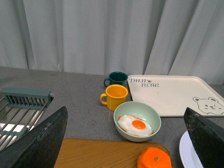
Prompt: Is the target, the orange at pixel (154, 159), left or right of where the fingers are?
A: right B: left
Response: A

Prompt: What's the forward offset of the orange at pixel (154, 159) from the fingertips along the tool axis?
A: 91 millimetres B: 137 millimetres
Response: A

